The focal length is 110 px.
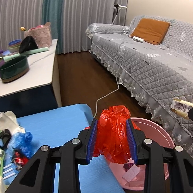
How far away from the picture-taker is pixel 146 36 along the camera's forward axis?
3.439 ft

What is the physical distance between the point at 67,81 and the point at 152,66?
2.850 ft

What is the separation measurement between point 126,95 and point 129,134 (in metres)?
0.850

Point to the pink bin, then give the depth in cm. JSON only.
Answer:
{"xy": [156, 134], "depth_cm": 31.9}

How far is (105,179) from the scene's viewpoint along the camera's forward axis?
17.4cm

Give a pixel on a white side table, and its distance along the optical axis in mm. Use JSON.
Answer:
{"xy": [26, 79], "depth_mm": 306}

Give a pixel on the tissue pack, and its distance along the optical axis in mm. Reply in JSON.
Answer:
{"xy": [186, 108], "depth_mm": 130}

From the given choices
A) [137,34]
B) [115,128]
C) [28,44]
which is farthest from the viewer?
[137,34]

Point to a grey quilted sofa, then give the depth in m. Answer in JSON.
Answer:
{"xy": [172, 69], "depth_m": 0.416}

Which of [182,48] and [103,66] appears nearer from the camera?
[182,48]

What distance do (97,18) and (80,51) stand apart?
792 millimetres

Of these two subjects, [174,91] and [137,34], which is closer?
[174,91]

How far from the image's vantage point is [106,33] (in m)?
1.441

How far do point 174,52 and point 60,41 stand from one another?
1881 mm

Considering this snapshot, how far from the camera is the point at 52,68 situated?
36.9 cm

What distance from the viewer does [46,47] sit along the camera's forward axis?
60.6 centimetres

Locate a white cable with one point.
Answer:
[115,90]

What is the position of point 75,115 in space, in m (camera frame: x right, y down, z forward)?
(-0.065, 0.058, 0.323)

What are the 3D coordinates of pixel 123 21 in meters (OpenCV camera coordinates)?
(0.517, -1.627, 1.793)

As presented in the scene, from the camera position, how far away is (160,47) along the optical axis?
0.844 m

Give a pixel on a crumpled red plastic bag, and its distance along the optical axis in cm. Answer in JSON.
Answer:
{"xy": [113, 134], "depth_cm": 10.6}

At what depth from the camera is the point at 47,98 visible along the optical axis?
1.015 ft

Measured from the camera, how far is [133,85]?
75.0cm
